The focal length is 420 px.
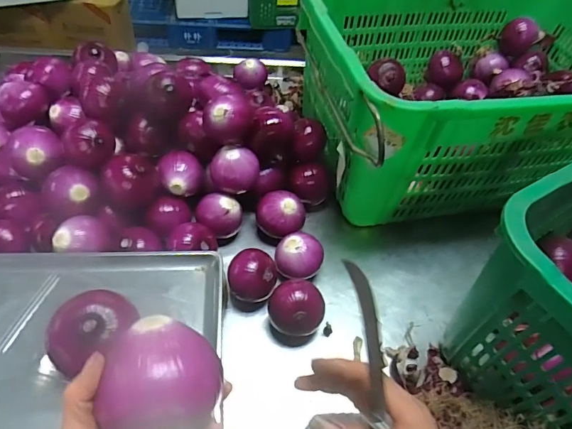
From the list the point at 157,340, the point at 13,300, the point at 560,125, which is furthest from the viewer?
the point at 560,125

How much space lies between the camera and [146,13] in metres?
2.17

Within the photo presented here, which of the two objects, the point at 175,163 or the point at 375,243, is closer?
the point at 175,163

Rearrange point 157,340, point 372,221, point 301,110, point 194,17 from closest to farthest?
point 157,340
point 372,221
point 301,110
point 194,17

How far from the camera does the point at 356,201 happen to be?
0.71 meters

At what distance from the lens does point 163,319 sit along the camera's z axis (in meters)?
0.31

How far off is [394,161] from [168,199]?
353mm

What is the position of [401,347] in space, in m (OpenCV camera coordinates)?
(0.169, 0.196, 0.622)

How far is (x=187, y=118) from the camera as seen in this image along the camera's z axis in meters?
0.69

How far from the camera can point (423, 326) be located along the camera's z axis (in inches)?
25.29

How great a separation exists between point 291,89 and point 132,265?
0.57 m

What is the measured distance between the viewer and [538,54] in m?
0.86

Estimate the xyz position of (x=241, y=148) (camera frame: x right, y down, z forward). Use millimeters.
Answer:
(-71, -106, 676)

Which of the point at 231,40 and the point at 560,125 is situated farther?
the point at 231,40

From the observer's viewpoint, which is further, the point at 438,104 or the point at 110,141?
the point at 110,141

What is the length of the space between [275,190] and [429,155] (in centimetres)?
25.2

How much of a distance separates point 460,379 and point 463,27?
2.294 feet

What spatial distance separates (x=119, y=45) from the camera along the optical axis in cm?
196.2

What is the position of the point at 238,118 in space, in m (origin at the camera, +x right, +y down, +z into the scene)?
(-0.072, -0.143, 0.633)

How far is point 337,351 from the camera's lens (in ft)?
2.04

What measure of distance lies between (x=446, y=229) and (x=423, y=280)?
11.7 cm

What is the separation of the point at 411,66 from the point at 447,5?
0.446 feet

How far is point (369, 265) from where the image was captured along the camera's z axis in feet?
2.35
